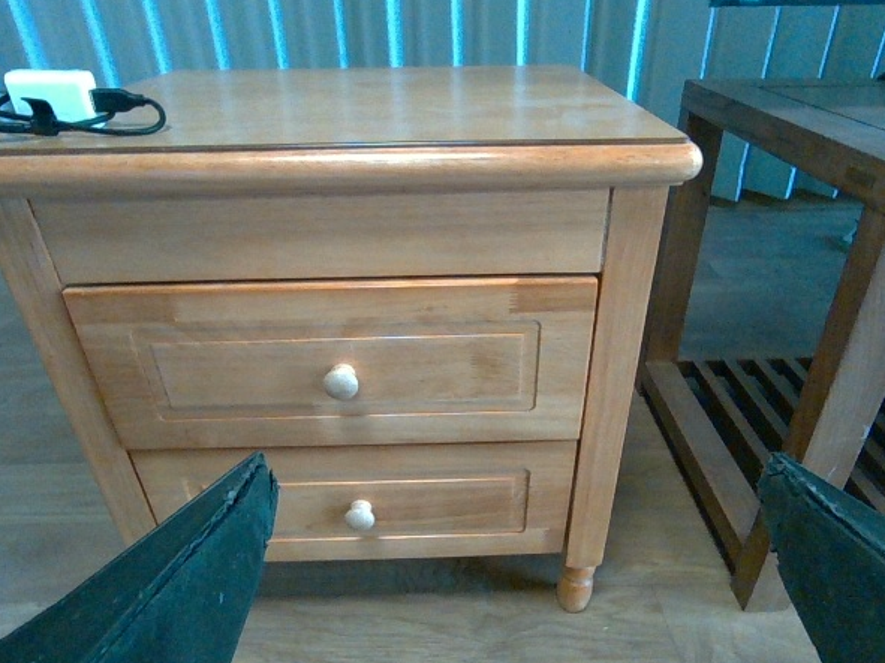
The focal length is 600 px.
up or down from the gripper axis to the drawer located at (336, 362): Down
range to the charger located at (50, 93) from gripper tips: 424 mm
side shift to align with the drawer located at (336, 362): Left by 95 mm
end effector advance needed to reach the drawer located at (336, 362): 288 mm
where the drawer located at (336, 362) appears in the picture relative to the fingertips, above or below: Above
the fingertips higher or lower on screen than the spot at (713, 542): Higher
